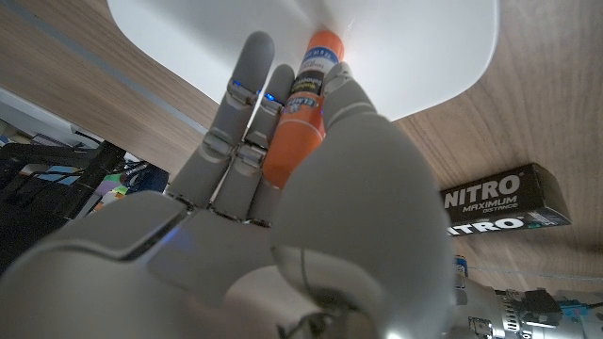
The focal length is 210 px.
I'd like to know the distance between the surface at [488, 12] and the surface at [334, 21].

7.7 cm

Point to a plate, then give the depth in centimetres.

[405, 47], 12.6 cm

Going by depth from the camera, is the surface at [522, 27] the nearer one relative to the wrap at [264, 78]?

Not in this picture

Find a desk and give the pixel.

[528, 104]

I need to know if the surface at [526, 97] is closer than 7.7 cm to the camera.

No

